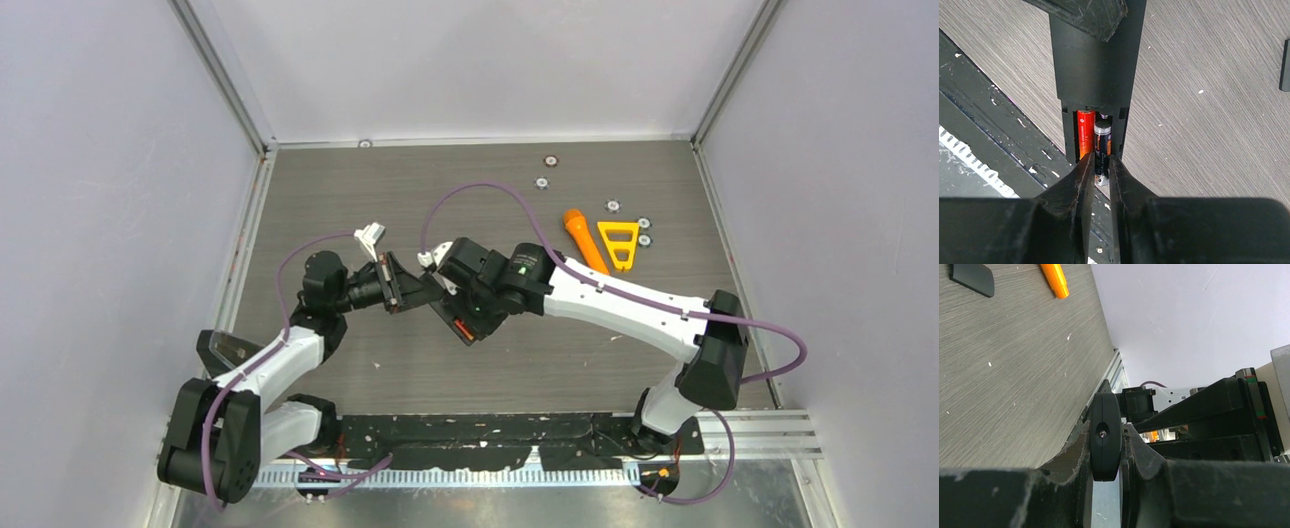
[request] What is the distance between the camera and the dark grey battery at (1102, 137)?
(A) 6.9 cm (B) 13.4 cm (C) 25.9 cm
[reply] B
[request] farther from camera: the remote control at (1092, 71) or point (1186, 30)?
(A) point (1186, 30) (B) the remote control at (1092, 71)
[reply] A
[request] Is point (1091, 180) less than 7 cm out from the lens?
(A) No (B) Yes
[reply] A
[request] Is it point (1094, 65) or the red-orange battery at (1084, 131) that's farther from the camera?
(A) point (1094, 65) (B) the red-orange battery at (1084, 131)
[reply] B
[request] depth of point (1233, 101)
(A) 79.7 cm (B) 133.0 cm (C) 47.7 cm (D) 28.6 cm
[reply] D
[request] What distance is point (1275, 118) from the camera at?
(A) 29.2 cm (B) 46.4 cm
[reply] A
